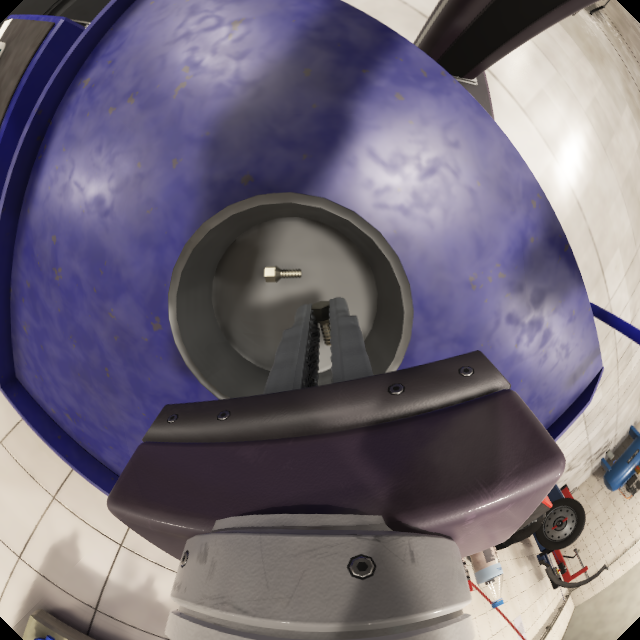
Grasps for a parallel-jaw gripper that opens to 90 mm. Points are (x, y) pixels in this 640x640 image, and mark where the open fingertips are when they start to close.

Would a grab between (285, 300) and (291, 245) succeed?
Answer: Yes

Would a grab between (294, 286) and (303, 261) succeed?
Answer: Yes

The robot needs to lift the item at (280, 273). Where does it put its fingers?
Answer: [[281, 291], [287, 253]]

